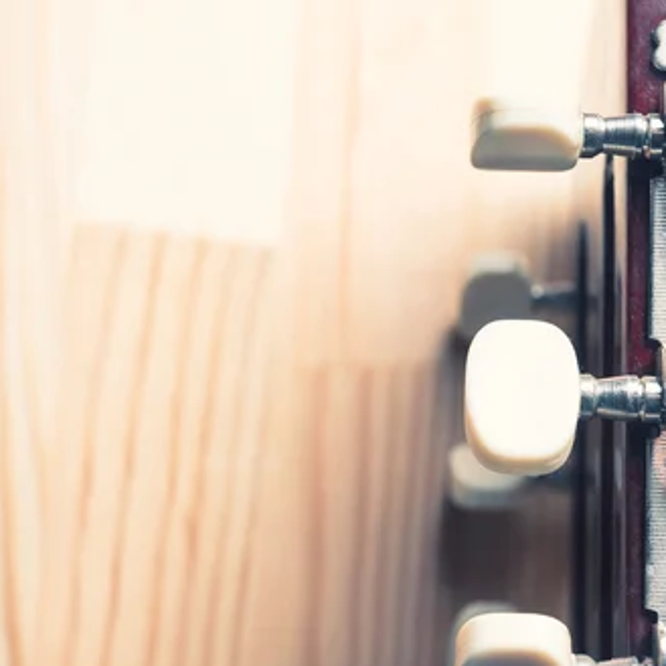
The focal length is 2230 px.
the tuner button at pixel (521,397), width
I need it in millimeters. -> About 14mm
